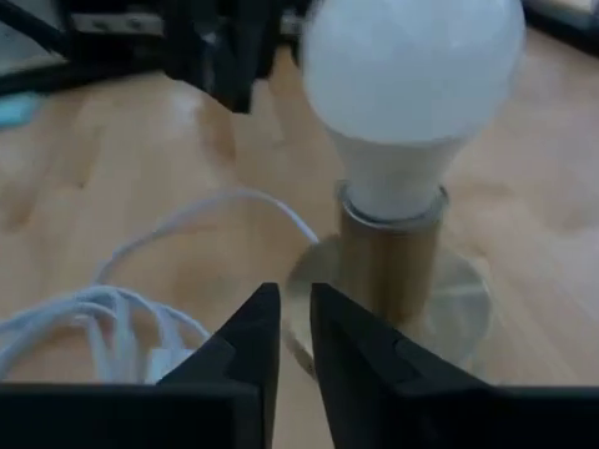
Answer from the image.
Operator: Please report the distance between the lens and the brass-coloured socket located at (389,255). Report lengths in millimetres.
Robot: 151
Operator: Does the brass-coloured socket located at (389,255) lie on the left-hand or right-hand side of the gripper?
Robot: right
